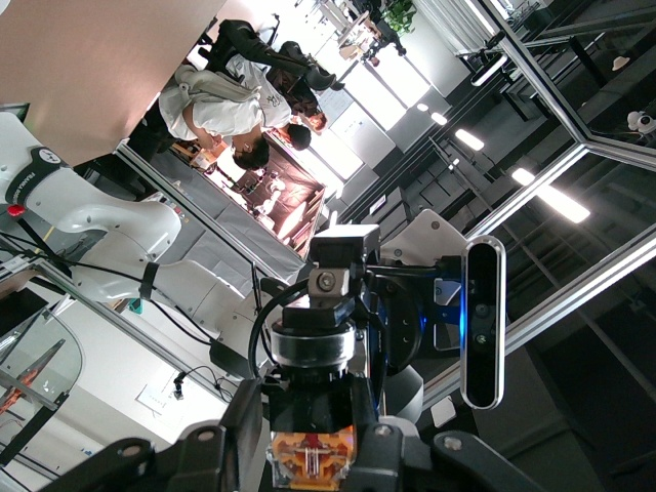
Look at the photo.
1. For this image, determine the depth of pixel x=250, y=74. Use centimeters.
258.7 cm or so.
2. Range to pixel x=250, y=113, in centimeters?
It's 234.7 cm away.
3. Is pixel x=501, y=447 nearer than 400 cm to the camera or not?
Yes
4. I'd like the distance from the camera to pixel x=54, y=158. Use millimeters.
It's roughly 786 mm from the lens.
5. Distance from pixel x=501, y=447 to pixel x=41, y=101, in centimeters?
240.6 cm
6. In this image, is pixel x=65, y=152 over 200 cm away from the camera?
No
